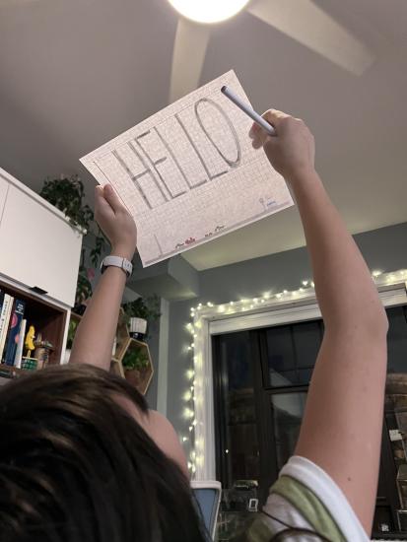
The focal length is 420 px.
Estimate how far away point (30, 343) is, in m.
1.563
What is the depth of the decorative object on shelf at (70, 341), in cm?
190.6
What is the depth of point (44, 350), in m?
1.574
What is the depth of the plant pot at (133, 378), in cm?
239.5
